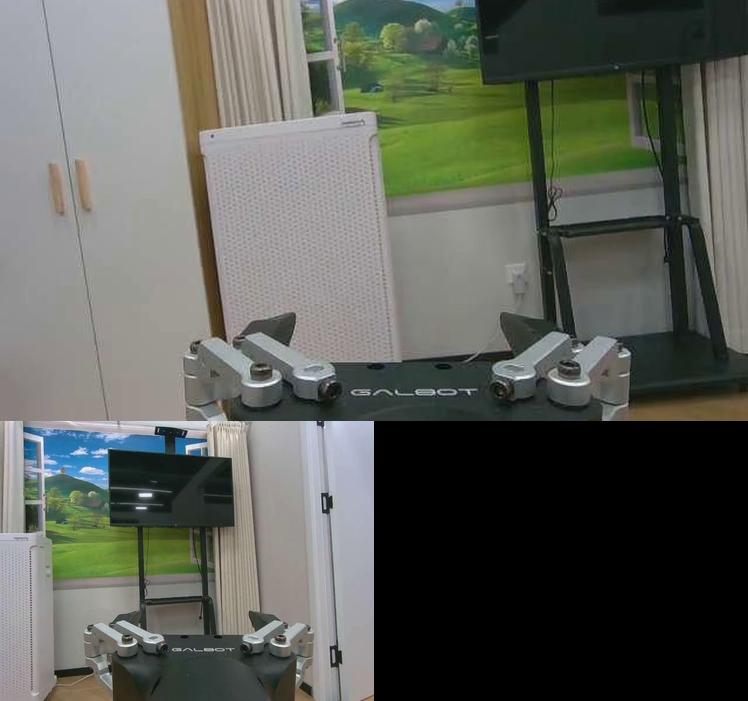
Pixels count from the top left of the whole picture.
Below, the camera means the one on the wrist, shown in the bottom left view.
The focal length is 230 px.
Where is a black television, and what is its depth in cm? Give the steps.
Position in the image: (171, 488)
Edge pixels: (109, 488), (233, 489)
Size in the image = √((233 - 109)² + (489 - 488)²) = 124 px
True size ≈ 94.6 cm
Depth = focal length × true size / size in the image = 230 × 94.6 / 124 = 175.5 cm
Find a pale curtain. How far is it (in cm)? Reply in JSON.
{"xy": [234, 538], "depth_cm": 192.4}
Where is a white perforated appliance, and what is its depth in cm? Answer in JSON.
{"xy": [23, 614], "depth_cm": 127.8}
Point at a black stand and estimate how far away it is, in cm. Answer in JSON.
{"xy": [173, 601], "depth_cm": 167.3}
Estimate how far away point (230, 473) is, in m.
1.824
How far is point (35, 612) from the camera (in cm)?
130.0
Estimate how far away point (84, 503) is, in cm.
184.2
